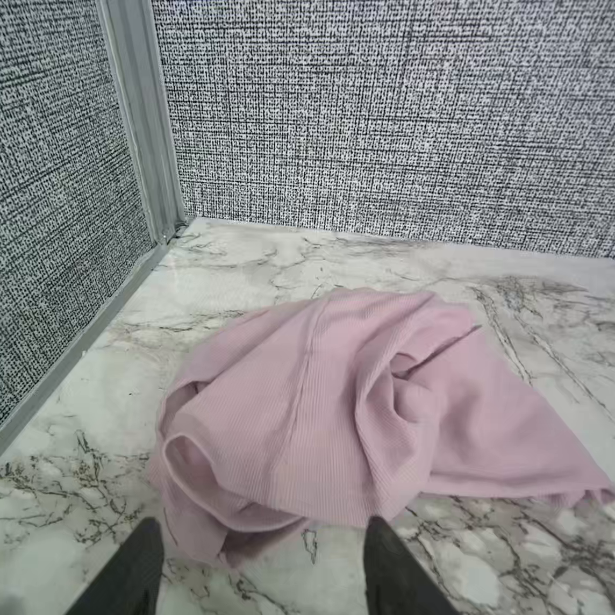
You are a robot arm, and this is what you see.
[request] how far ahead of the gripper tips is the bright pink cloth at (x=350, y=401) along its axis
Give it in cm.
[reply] 10.8 cm more.
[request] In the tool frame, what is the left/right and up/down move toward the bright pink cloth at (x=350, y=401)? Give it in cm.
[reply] It's 5.5 cm to the right and 4.1 cm down.
